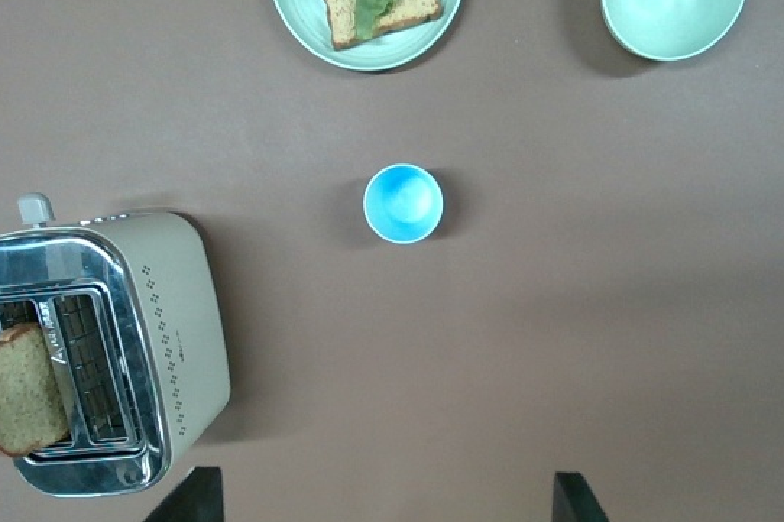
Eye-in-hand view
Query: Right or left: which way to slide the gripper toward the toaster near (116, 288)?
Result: left
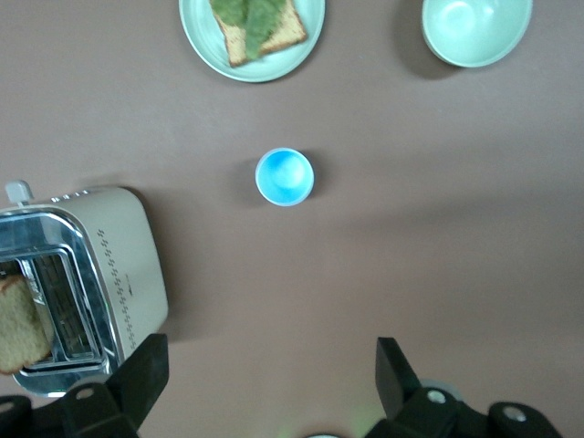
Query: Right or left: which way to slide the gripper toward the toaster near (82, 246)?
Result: left
